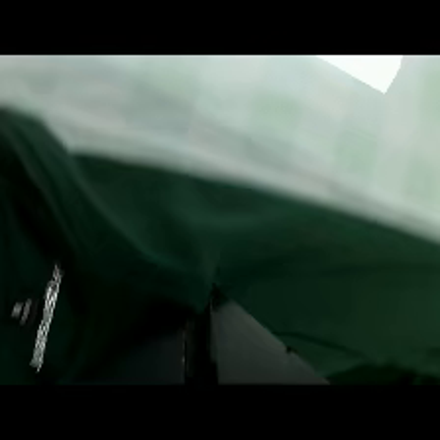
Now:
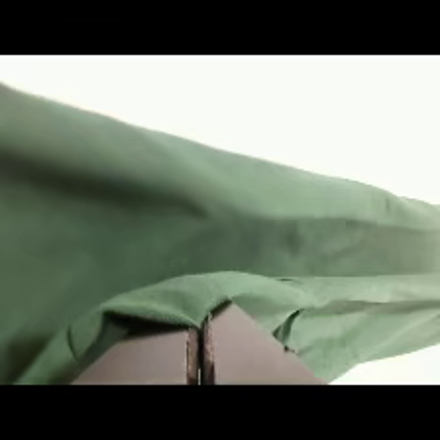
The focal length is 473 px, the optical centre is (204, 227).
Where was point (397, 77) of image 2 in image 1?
out of view
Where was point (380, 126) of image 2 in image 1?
out of view
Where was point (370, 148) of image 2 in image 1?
out of view
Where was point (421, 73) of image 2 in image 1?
out of view
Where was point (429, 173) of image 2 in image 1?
out of view
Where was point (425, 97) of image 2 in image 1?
out of view
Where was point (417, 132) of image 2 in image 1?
out of view
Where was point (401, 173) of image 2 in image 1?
out of view
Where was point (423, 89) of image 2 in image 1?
out of view
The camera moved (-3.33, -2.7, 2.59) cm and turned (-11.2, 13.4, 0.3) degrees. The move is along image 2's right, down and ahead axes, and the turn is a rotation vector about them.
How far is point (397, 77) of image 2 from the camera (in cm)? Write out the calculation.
In image 1: out of view, so can't triangulate
Depth by eye ≈ 40.2 cm
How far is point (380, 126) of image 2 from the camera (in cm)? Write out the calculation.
In image 1: out of view, so can't triangulate
Depth by eye ≈ 40.3 cm
